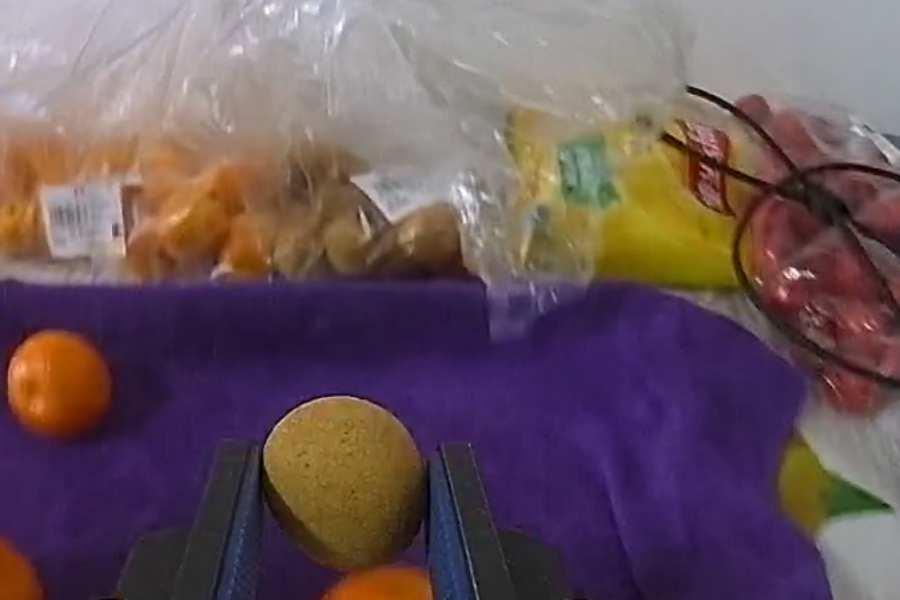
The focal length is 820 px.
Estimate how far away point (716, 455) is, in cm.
23.0
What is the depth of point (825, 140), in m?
0.361
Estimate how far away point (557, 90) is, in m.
0.283
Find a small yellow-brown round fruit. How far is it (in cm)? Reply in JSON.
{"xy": [339, 460], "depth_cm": 11.1}
